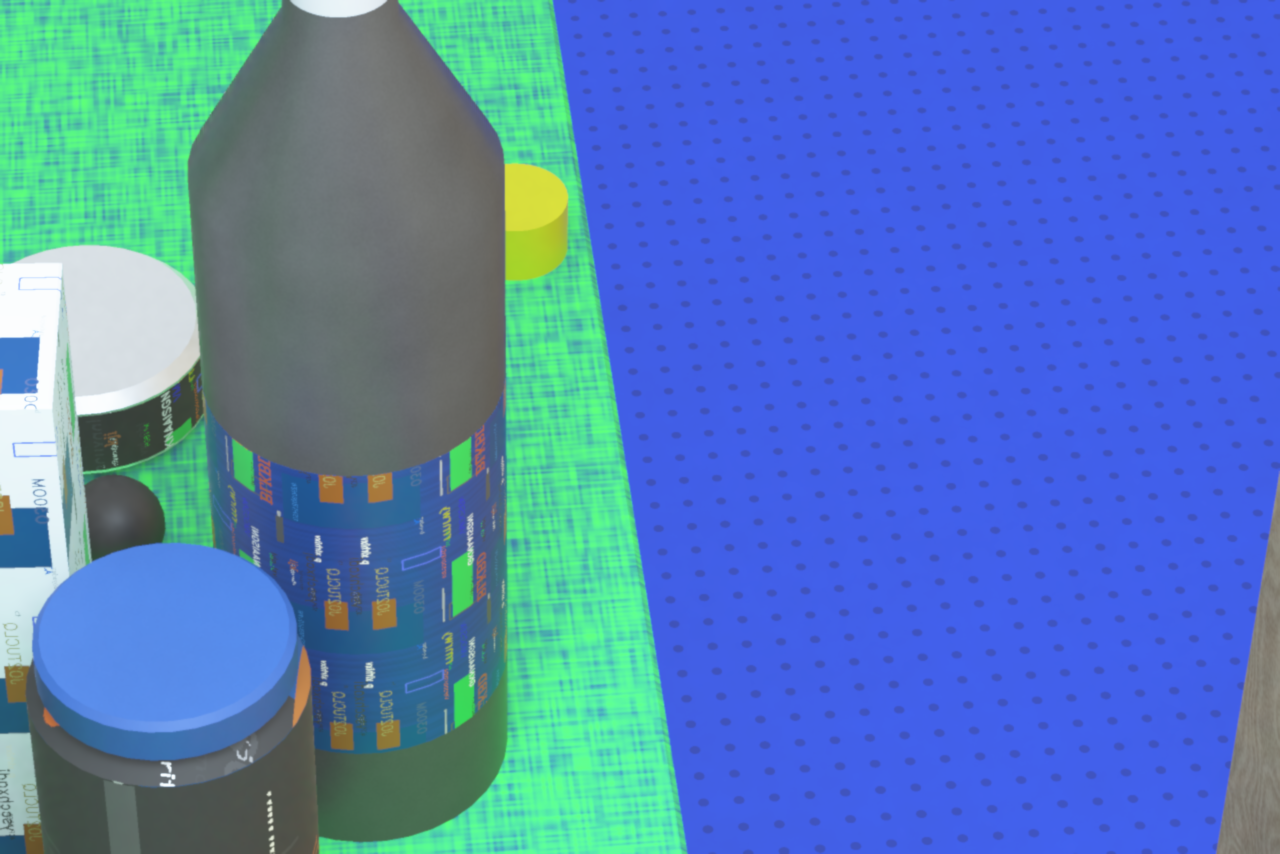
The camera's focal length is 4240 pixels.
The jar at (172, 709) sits 3.7 ft from the camera.
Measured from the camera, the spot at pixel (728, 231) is 9.7 ft away.
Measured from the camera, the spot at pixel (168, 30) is 5.2 ft away.
